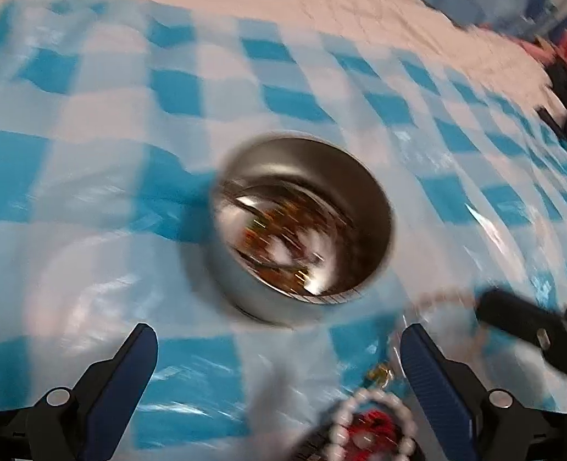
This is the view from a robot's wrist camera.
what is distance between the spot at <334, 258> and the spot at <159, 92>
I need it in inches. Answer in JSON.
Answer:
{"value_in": 6.9}
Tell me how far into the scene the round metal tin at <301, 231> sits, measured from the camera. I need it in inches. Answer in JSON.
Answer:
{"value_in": 8.0}
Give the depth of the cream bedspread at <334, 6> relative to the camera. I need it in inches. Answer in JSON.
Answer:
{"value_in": 20.9}
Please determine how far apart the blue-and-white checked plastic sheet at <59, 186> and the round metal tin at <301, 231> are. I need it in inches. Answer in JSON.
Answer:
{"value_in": 5.4}
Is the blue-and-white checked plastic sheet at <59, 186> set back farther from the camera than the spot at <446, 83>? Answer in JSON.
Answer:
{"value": false}
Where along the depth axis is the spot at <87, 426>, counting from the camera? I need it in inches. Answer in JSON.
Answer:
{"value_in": 2.4}
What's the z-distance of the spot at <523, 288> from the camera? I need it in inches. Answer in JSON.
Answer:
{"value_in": 9.7}
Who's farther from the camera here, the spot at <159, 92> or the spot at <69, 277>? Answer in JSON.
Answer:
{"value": "spot at <159, 92>"}
